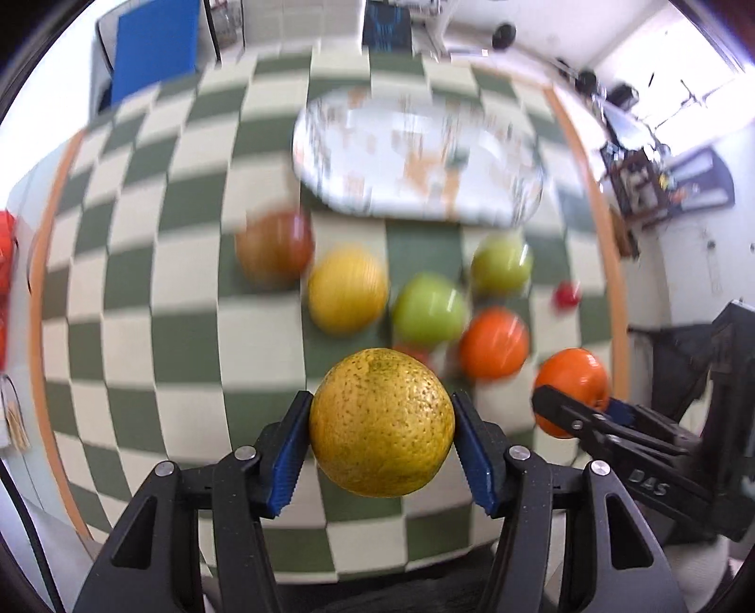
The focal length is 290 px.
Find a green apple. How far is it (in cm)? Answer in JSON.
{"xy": [428, 308], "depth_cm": 21.5}
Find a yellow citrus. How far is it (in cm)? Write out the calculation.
Location: (348, 287)
Opposite edges: (324, 256), (369, 324)
Apparent size = √((369 − 324)² + (324 − 256)²) = 82 px
True size ≈ 6.1 cm
Distance from the camera = focal length × true size ÷ apparent size = 290 × 6.1 ÷ 82 = 21.6 cm
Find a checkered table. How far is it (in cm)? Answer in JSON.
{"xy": [140, 283], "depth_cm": 21.6}
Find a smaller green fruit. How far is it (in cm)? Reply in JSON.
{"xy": [502, 263], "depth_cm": 23.3}
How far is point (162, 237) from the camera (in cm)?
22.3
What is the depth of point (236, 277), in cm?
23.6
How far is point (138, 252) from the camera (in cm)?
21.7
